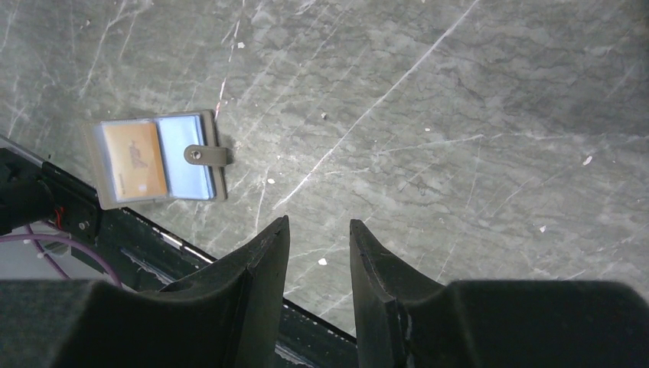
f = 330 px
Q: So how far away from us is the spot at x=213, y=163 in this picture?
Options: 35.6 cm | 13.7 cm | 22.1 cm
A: 35.6 cm
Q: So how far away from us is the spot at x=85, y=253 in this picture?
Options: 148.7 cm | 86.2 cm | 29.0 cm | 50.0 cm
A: 50.0 cm
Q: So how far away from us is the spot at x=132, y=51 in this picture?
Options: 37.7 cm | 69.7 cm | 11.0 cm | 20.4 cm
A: 37.7 cm
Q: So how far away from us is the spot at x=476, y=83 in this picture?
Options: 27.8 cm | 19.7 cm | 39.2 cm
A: 27.8 cm
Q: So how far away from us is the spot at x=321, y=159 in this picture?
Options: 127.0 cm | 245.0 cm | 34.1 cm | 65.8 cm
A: 34.1 cm
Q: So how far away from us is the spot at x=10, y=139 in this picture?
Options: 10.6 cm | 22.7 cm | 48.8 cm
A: 48.8 cm
